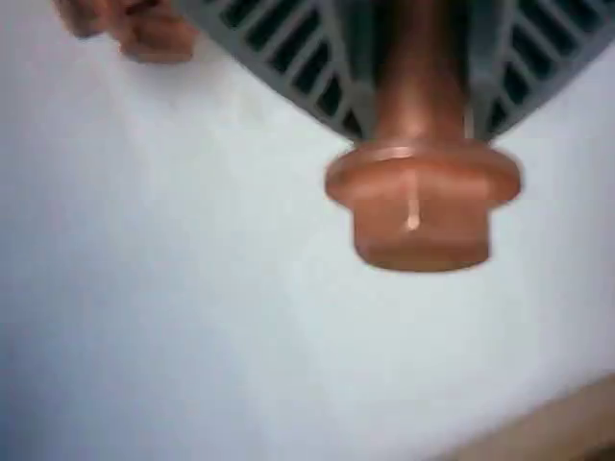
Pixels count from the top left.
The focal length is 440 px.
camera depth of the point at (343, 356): 22.6 cm
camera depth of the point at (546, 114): 20.0 cm
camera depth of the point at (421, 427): 22.8 cm
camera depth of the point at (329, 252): 21.9 cm
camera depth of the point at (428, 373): 22.3 cm
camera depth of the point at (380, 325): 22.2 cm
